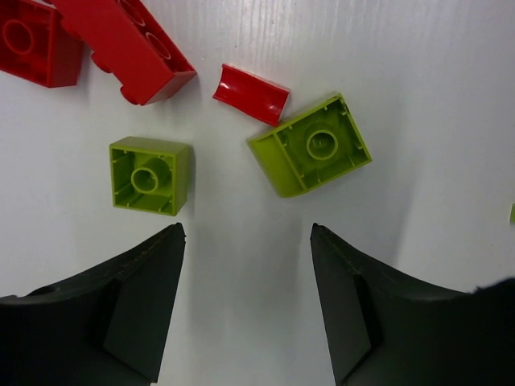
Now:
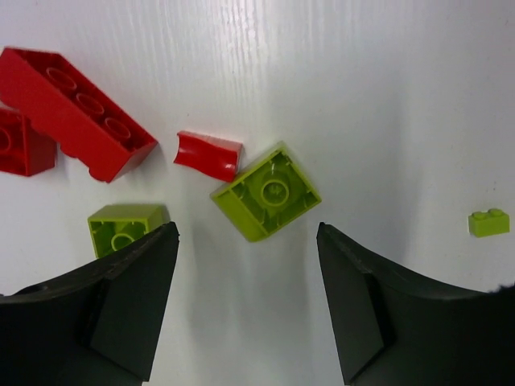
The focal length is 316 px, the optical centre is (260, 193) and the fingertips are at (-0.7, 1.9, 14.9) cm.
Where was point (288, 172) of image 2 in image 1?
[337, 126]
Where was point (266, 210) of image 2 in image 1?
[307, 163]
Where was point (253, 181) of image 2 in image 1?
[299, 129]
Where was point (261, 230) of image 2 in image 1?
[299, 184]
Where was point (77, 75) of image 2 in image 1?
out of view
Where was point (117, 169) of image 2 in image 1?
[154, 90]
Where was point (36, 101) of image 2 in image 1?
out of view
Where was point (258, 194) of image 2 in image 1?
[303, 144]
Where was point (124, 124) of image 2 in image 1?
[163, 44]
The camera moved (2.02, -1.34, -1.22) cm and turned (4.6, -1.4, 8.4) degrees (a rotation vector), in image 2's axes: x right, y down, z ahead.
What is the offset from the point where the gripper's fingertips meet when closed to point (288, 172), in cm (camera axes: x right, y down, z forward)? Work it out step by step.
Match in image 1: (337, 126)
Lens distortion: small
With the camera's turn undone = (337, 126) rotated by (-4.6, 1.4, -8.4) degrees = (335, 141)
Disparity in x = 335 − 288 = 47 px
Pixels from centre = 335 − 260 = 75 px
Depth = (focal length × move right − pixels from centre × move ahead) ÷ disparity = (316 × 2.02 − 75 × (-1.22)) ÷ 47 = (638.32 − (-91.5)) ÷ 47 = 729.82 ÷ 47 = 15.5 cm
Right of the camera = (x − centre x) × depth ÷ focal length = (288 − 260) × 15.5 ÷ 316 = 1.4 cm
Down from the camera = (y − centre y) × depth ÷ focal length = (172 − 193) × 15.5 ÷ 316 = -1.0 cm
From the fingertips = (right, down, depth) − fingertips = (1.4, -1.0, 15.5) − (-0.7, 1.9, 14.9) = (2.1, -2.9, 0.6) cm
Between the fingers? no
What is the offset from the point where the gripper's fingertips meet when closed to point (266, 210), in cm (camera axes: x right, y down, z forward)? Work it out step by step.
Match in image 1: (307, 163)
Lens distortion: small
With the camera's turn undone = (307, 163) rotated by (-4.6, 1.4, -8.4) degrees = (312, 181)
Disparity in x = 312 − 266 = 46 px
Pixels from centre = 312 − 260 = 52 px
Depth = (focal length × move right − pixels from centre × move ahead) ÷ disparity = (316 × 2.02 − 52 × (-1.22)) ÷ 46 = (638.32 − (-63.44)) ÷ 46 = 701.76 ÷ 46 = 15.3 cm
Right of the camera = (x − centre x) × depth ÷ focal length = (266 − 260) × 15.3 ÷ 316 = 0.3 cm
Down from the camera = (y − centre y) × depth ÷ focal length = (210 − 193) × 15.3 ÷ 316 = 0.8 cm
From the fingertips = (right, down, depth) − fingertips = (0.3, 0.8, 15.3) − (-0.7, 1.9, 14.9) = (1.0, -1.1, 0.4) cm
Between the fingers? maybe
